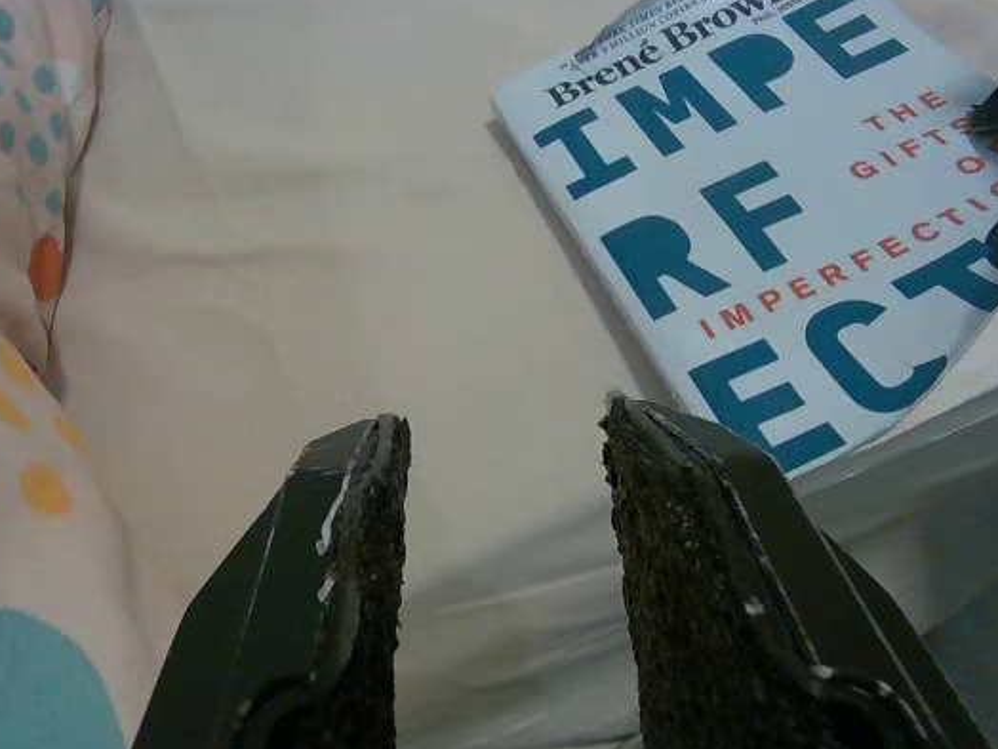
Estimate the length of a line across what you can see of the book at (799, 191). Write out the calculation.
Actual size: about 14.6 cm
Edges: (617, 308), (981, 75)
Apparent size = sqrt((981 - 617)^2 + (308 - 75)^2) = 432 px
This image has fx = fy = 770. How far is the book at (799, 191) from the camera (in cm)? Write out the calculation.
Depth = focal length * actual size / apparent size = 770 * 14.6 / 432 = 26.0 cm
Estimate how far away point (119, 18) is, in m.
0.478
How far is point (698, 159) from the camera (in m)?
0.269
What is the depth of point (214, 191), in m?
0.354
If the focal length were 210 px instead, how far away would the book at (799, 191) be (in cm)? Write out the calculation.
Depth = focal length * actual size / apparent size = 210 * 14.6 / 432 = 7.1 cm
